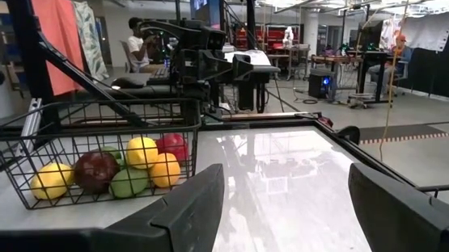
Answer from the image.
How far must you still advance to be level with the red round fruit at pixel [95, 167], in cm? -> 25.9
How far off is the yellow lemon at pixel [142, 150] from the hand's fingertips, in cm? -> 35.7
How much left-right adjustment before the fingers are lined up with the red round fruit at pixel [95, 167], in cm? Positive means left. -> +26.7
